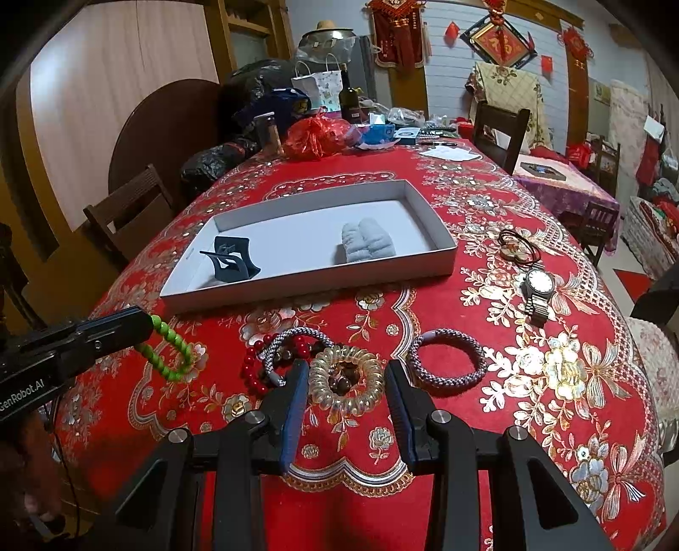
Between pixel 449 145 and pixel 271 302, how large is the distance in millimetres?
779

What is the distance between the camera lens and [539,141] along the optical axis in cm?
184.3

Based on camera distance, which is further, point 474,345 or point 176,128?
point 176,128

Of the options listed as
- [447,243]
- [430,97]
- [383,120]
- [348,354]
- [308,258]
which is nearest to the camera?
[348,354]

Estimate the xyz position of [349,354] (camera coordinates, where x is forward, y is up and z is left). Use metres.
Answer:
(0.132, -0.028, -0.004)

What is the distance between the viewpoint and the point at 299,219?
0.396 meters

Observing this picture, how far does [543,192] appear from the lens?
1.245 m

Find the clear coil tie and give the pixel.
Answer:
(346,377)

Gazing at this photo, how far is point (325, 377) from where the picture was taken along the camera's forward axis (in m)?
0.118

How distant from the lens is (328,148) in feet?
2.267

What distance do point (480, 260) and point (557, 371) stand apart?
15.5 centimetres

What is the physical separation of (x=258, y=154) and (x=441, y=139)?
68.8 cm

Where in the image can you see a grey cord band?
(293, 343)

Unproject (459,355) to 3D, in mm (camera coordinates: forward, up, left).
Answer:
(191, -44, -95)

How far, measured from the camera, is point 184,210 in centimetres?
60.2

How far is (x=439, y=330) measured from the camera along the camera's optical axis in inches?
8.00

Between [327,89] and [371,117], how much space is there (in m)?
0.278

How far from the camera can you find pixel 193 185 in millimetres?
826

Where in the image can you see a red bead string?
[254, 368]

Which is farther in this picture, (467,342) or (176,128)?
(176,128)
